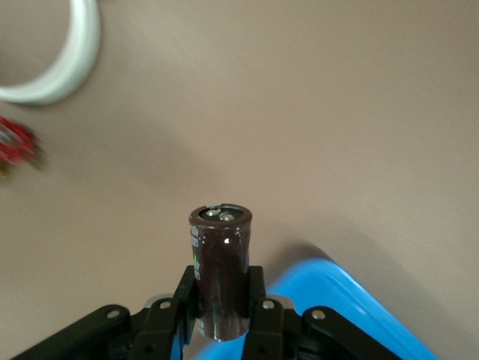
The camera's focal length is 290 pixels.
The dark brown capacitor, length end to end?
around 6.5 cm

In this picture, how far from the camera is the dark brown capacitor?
around 12.9 cm

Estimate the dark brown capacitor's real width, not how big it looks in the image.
around 2.5 cm

